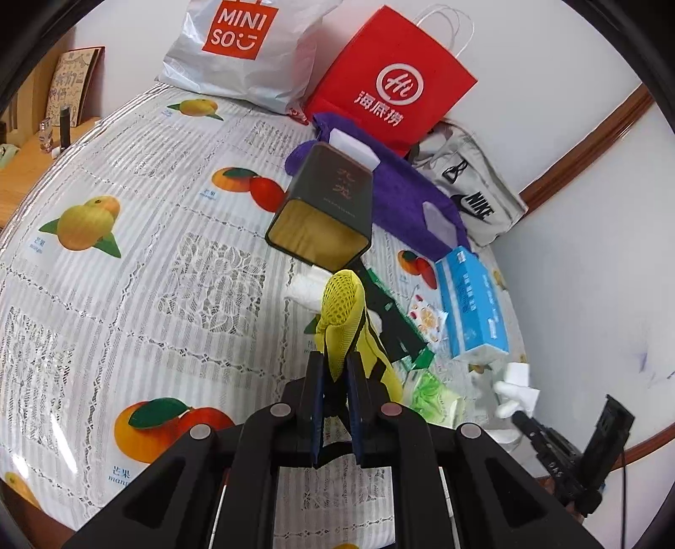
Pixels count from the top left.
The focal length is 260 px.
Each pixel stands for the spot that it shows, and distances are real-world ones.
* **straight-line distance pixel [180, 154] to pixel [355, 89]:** 0.32 m
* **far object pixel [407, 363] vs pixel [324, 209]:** Pixel [407, 363]
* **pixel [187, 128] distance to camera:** 0.24 m
